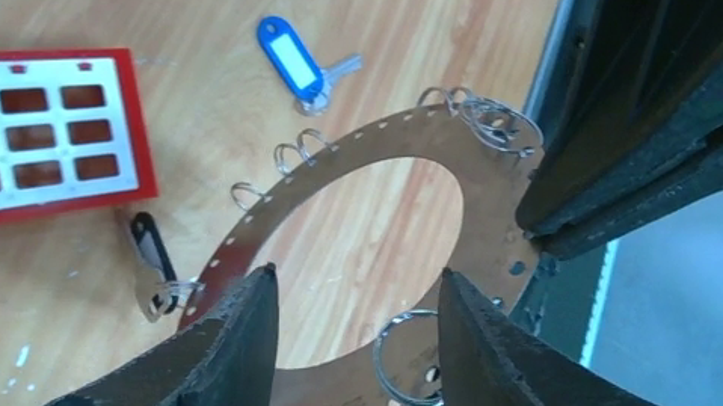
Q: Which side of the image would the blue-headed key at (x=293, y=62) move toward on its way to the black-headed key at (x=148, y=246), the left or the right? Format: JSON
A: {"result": "left"}
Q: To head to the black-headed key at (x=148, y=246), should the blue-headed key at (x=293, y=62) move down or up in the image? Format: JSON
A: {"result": "down"}
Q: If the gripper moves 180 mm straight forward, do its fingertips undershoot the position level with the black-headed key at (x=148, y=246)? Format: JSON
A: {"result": false}
